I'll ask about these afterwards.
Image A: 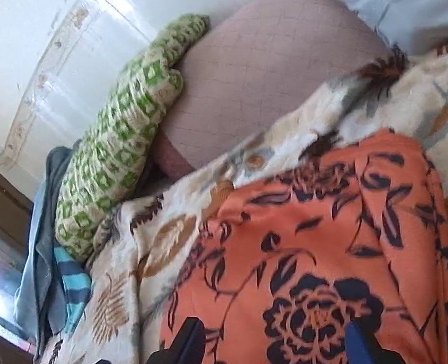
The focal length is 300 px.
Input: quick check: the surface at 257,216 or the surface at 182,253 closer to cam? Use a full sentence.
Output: Between the surface at 257,216 and the surface at 182,253, the one closer to the camera is the surface at 257,216.
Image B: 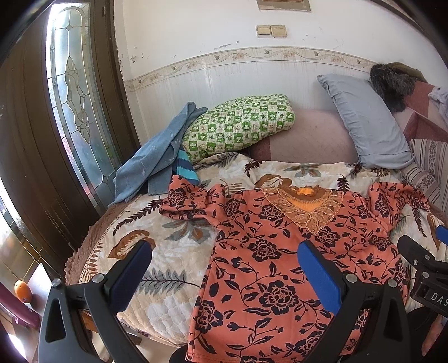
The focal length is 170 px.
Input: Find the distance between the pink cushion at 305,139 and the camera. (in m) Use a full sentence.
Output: Measured from the camera, the pink cushion at 305,139 is 0.696m away.
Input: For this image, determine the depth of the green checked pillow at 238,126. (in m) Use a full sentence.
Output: In this image, the depth of the green checked pillow at 238,126 is roughly 0.681m.
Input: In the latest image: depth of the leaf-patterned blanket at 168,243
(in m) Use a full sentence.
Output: Relative to the camera, the leaf-patterned blanket at 168,243 sits at a depth of 0.425m.
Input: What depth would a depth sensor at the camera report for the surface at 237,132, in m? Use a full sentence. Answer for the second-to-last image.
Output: The camera is separated from the surface at 237,132 by 0.568m.
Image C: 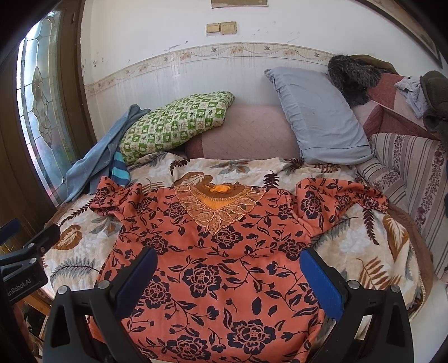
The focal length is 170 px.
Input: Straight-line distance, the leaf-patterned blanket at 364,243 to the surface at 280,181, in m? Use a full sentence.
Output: The actual distance between the leaf-patterned blanket at 364,243 and the surface at 280,181 is close to 0.355m.
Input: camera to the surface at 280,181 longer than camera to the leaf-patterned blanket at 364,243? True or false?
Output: true
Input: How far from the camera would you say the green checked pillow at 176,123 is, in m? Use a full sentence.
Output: From the lens, the green checked pillow at 176,123 is about 0.659m away.
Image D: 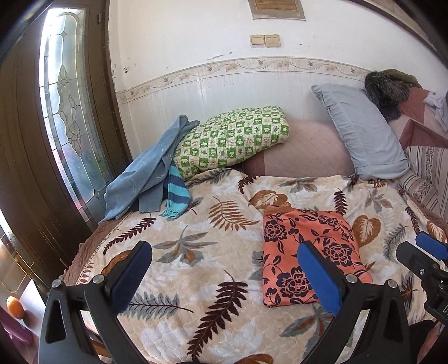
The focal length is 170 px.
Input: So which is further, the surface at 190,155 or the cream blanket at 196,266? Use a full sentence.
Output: Between the surface at 190,155 and the cream blanket at 196,266, the object deeper in the scene is the surface at 190,155.
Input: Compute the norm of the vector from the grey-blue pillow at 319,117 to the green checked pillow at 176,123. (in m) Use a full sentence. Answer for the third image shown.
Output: The segment joining the grey-blue pillow at 319,117 and the green checked pillow at 176,123 has a length of 0.601m.
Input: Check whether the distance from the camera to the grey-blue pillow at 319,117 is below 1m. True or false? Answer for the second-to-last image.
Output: true
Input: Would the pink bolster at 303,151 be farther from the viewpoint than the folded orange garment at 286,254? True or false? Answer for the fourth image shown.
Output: true
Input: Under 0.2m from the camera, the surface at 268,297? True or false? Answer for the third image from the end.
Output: false
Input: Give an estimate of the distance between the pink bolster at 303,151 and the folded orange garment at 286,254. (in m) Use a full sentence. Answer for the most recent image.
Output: Measured point to point, the pink bolster at 303,151 and the folded orange garment at 286,254 are 0.530m apart.
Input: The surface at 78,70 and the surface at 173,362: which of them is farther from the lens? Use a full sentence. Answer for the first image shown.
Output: Looking at the surface at 78,70 and the surface at 173,362, the one further back is the surface at 78,70.
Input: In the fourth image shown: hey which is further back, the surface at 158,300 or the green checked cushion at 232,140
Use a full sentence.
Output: Ranking the surface at 158,300 and the green checked cushion at 232,140 by depth, the farther comes out as the green checked cushion at 232,140.
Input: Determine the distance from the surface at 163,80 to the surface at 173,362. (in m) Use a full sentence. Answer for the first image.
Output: The distance from the surface at 163,80 to the surface at 173,362 is 0.501m.
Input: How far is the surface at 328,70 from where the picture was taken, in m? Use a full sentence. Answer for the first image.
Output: The surface at 328,70 has a depth from the camera of 0.461m.
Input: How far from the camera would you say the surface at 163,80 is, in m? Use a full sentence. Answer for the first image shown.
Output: The surface at 163,80 has a depth from the camera of 0.513m.
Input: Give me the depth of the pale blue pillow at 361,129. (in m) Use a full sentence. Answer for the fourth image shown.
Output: The camera depth at the pale blue pillow at 361,129 is 0.542m.
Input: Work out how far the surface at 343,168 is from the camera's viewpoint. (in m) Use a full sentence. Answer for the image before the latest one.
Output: In camera coordinates, the surface at 343,168 has a depth of 0.619m.
